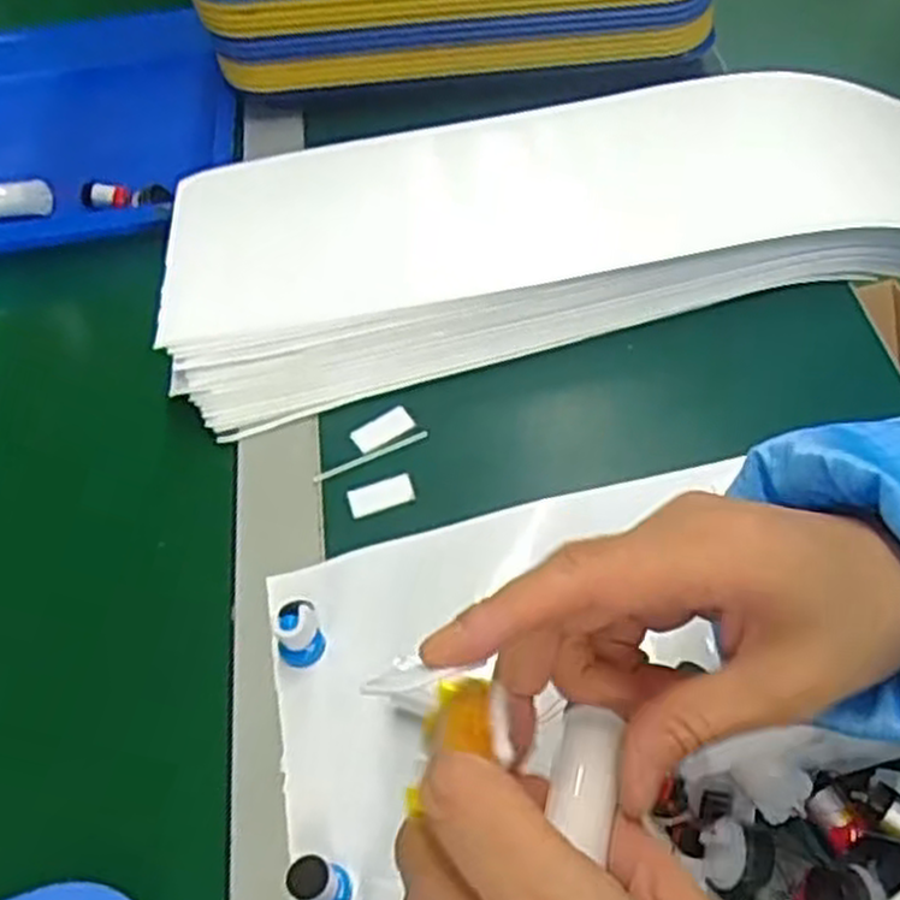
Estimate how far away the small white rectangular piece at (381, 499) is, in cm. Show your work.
Edge pixels: (349, 507), (413, 486)
Physical size ~ 3.3 cm
Apparent size = sqrt((413 - 349)**2 + (507 - 486)**2) = 67 px
Focal length ~ 910 px
Distance from the camera = focal length * physical size / apparent size = 910 * 3.3 / 67 = 44.8 cm
